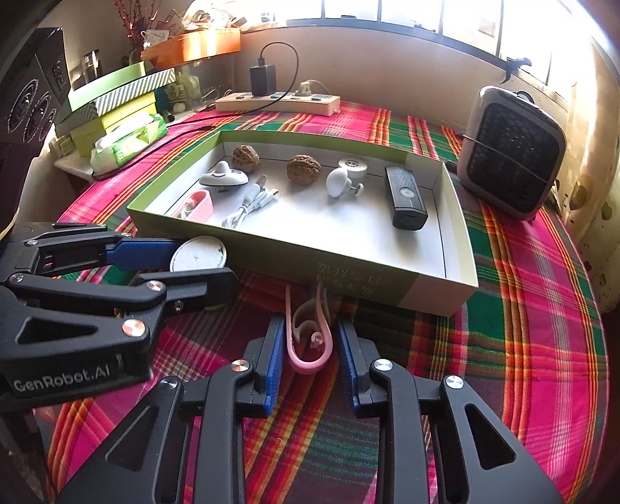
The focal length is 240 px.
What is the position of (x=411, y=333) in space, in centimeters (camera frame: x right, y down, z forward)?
(6.0, 4.2, 12.6)

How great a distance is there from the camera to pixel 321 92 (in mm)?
427

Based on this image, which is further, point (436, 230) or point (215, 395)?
point (436, 230)

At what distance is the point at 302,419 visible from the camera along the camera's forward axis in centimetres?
9.8

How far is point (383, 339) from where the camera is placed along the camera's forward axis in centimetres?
12.4

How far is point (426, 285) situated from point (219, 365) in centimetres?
11.7

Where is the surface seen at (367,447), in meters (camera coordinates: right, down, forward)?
(0.029, 0.091, 0.087)

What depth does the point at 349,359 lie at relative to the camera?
0.274 ft

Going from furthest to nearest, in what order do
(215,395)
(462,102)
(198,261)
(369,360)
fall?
(462,102)
(198,261)
(369,360)
(215,395)

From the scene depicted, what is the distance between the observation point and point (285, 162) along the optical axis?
237mm

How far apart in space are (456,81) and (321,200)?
48.9 cm

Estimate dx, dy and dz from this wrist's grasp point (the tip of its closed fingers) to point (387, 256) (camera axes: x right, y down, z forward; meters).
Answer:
(0.054, -0.039, 0.029)

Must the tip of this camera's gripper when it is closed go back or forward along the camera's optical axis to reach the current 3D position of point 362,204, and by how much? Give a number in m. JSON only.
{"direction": "forward", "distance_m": 0.064}

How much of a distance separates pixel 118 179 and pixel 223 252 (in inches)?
11.35

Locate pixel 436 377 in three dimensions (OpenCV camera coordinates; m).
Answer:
(0.072, 0.065, 0.108)

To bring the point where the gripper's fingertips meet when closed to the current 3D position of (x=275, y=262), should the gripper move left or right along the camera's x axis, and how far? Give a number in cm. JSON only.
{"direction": "left", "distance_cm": 1.9}

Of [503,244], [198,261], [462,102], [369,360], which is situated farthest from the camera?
[462,102]

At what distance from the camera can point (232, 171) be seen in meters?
0.19

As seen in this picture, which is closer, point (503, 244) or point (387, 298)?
point (387, 298)

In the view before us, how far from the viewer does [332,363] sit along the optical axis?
116 mm

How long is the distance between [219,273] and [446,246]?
0.504ft

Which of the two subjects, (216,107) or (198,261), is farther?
(216,107)

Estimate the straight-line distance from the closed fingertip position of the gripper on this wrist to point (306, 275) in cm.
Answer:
2.8

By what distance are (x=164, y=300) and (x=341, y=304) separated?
9.6cm

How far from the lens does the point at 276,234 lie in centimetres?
17.2

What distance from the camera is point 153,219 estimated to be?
136 mm

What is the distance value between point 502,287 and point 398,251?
0.317 ft
